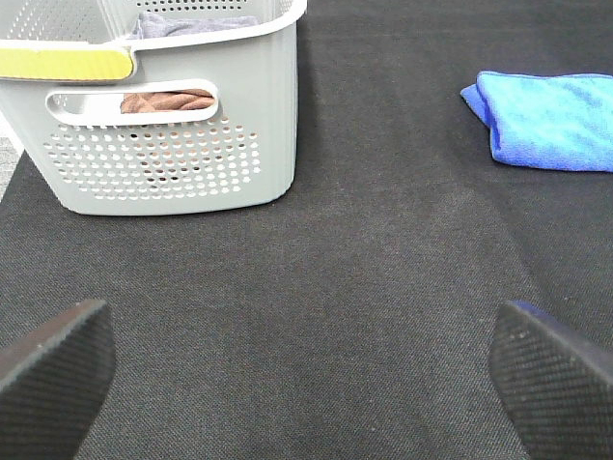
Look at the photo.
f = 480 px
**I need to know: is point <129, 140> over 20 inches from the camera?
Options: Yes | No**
No

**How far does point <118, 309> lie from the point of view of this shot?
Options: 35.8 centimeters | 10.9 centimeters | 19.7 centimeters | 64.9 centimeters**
35.8 centimeters

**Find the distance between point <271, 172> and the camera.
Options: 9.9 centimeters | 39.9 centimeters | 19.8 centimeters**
39.9 centimeters

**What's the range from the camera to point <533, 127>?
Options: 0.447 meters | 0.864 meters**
0.447 meters

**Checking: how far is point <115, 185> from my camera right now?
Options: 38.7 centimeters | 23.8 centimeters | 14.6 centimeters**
38.7 centimeters

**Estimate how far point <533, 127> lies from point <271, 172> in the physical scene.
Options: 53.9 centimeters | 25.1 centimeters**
25.1 centimeters

